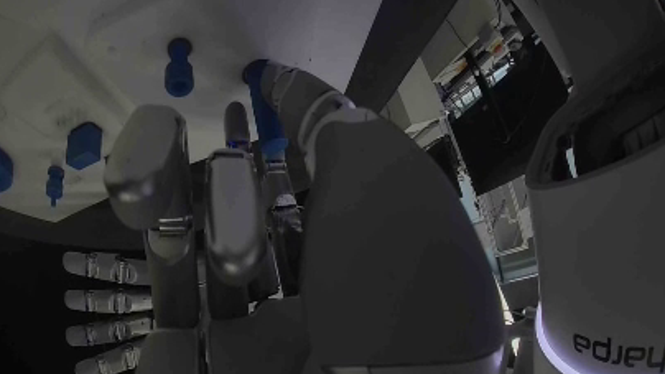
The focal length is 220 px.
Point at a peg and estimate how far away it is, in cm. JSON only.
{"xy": [180, 66], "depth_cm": 8.2}
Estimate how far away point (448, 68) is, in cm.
84.8
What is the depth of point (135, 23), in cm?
6.9
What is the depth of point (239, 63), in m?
0.118
